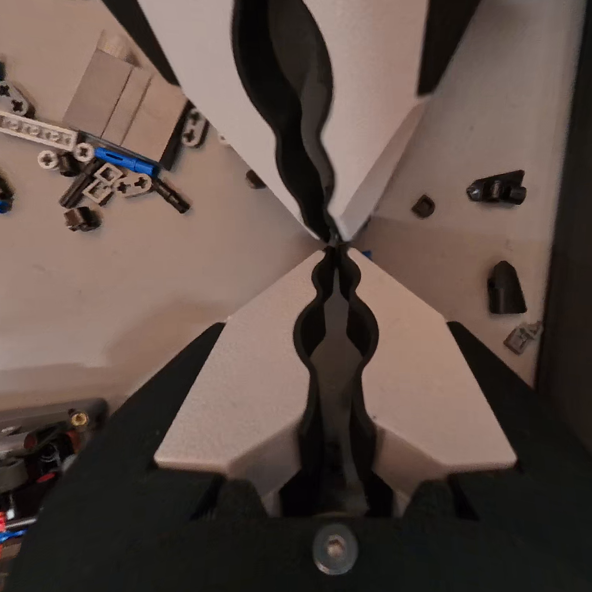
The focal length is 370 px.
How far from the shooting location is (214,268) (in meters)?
0.164

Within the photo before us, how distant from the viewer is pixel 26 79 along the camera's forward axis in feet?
0.542

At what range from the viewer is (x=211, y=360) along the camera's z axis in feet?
0.285

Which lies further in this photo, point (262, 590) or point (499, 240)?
point (499, 240)

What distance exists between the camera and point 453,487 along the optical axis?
0.059 m

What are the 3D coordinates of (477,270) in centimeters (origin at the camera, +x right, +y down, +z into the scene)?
(7.9, -1.1, 15.4)

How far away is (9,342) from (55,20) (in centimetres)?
13.4

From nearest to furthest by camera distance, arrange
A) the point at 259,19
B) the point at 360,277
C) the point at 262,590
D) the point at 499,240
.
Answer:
the point at 262,590 < the point at 259,19 < the point at 360,277 < the point at 499,240

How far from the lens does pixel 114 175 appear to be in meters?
0.163

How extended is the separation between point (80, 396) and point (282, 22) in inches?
6.38

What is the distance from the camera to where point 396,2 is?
0.063 meters

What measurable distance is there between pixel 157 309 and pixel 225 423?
10.6cm

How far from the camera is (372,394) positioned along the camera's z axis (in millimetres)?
74

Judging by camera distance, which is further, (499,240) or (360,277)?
(499,240)

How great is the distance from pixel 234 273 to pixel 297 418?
0.329 ft

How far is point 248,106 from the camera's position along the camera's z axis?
0.304 feet

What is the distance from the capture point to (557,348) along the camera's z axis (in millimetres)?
142

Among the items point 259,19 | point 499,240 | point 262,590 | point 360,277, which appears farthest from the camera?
point 499,240

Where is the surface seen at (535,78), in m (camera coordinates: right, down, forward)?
(0.102, -0.092, 0.146)

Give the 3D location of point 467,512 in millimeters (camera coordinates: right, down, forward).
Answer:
(27, 34, 56)

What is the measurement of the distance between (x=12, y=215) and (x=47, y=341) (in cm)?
5.4

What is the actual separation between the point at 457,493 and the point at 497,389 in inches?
0.98

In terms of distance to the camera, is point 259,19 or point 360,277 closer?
point 259,19
